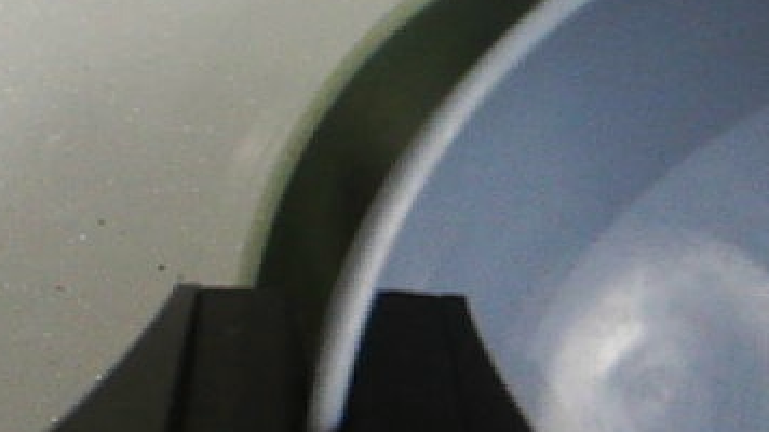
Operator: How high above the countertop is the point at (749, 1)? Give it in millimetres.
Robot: 73 mm
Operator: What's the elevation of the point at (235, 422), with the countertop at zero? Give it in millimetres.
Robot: 108 mm
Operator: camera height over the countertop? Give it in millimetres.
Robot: 200 mm
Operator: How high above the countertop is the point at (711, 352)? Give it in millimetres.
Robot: 41 mm
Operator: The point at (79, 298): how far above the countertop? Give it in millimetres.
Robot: 0 mm
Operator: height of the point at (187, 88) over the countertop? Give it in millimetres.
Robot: 0 mm
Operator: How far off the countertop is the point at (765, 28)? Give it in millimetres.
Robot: 68 mm
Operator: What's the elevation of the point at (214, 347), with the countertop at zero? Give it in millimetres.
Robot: 96 mm
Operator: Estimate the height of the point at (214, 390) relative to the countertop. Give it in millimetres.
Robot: 103 mm
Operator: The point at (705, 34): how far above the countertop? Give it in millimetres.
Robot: 69 mm
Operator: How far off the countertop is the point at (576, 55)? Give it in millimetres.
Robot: 71 mm
